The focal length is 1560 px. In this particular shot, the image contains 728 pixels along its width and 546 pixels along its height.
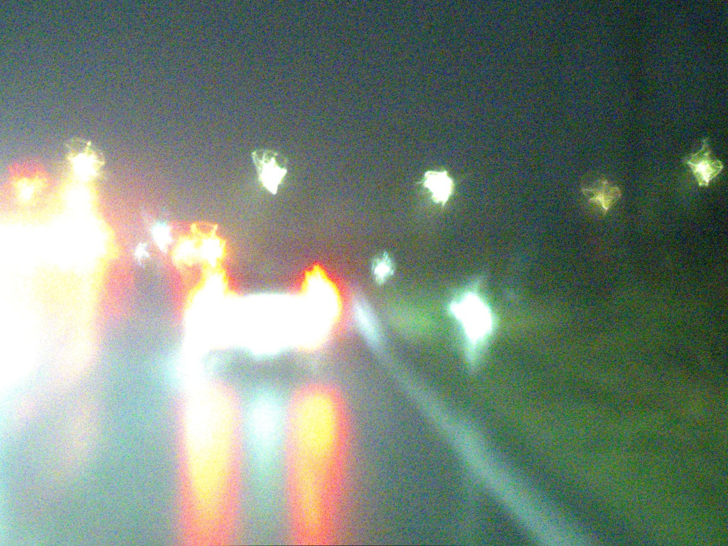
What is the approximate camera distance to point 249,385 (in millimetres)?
17954

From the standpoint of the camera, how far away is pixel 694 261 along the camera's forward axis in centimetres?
3336

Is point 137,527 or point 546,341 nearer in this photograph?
point 137,527

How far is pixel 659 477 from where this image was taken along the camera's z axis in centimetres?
1115

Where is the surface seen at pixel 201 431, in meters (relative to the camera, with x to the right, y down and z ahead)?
(-1.85, 1.79, 17.73)

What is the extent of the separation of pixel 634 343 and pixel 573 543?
1836 centimetres

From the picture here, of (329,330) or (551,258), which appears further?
(551,258)

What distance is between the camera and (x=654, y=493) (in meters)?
10.0

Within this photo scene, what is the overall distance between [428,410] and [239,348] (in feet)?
9.93

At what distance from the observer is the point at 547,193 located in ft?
158

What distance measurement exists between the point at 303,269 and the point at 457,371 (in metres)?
3.93

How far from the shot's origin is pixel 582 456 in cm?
1245

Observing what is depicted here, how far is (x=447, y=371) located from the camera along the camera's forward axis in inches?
859

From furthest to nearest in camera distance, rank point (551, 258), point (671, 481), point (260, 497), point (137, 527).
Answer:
point (551, 258) → point (260, 497) → point (671, 481) → point (137, 527)

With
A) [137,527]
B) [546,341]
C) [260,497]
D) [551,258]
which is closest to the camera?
[137,527]

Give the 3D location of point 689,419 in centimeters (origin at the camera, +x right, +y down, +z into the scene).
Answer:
(318, 142, 1529)

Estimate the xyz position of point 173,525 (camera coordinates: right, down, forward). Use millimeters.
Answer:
(-1103, 1448, 8990)

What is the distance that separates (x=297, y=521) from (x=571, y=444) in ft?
18.1

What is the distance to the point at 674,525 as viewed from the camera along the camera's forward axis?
9063mm

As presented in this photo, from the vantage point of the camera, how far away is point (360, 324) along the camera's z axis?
1805 cm

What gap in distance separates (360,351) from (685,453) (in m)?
6.04

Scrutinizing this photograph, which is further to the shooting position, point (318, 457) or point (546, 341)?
point (546, 341)

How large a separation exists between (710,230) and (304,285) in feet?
58.1
